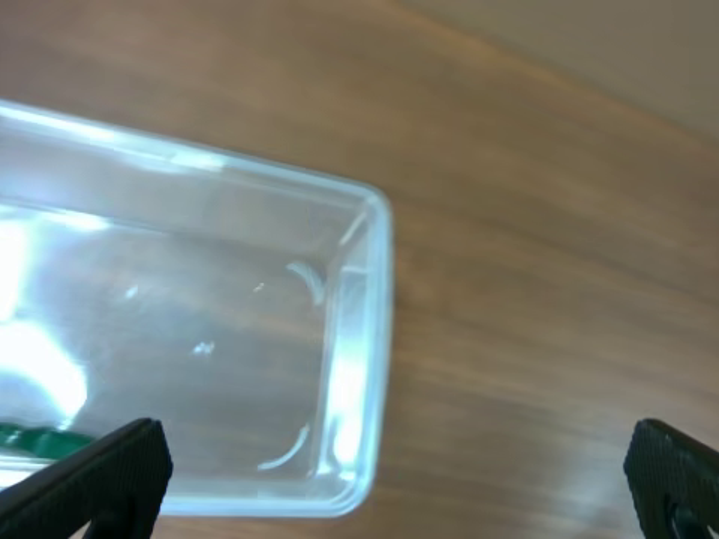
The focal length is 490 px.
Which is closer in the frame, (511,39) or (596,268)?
(596,268)

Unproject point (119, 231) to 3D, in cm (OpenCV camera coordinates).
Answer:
(-16.8, -2.7, 35.6)

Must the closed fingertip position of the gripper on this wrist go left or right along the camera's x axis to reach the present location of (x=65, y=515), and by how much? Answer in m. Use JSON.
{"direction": "left", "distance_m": 0.049}

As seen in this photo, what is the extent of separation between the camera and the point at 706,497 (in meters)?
0.07

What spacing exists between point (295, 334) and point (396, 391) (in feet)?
0.28

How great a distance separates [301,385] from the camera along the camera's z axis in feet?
1.14

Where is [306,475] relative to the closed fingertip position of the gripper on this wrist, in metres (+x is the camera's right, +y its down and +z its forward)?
(-0.043, 0.103, 0.232)

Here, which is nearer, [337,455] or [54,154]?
[337,455]

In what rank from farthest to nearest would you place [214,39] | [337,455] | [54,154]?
[214,39], [54,154], [337,455]

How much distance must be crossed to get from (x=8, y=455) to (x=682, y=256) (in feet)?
1.94

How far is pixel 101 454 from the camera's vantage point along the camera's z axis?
0.08m

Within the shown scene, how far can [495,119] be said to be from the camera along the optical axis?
48.9 cm

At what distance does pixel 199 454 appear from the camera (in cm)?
31.7

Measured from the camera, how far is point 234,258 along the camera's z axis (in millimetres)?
370

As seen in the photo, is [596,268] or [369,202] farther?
[596,268]

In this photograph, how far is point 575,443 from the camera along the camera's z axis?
38.1 cm

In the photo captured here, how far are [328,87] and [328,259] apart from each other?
170 millimetres

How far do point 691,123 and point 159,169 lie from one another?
607 millimetres

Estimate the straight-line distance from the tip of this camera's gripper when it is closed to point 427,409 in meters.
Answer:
0.28

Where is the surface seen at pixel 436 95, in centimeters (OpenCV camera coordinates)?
(7.7, -17.4, 48.0)

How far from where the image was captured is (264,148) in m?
0.41

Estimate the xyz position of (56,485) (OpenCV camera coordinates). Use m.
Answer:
(-0.041, 0.030, 0.070)

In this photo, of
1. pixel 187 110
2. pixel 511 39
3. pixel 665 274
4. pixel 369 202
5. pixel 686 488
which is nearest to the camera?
pixel 686 488

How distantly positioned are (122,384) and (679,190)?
0.58m

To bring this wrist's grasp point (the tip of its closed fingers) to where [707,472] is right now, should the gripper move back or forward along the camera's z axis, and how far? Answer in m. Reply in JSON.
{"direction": "back", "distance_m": 0.027}

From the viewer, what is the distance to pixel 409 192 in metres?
0.43

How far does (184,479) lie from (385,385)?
14.4cm
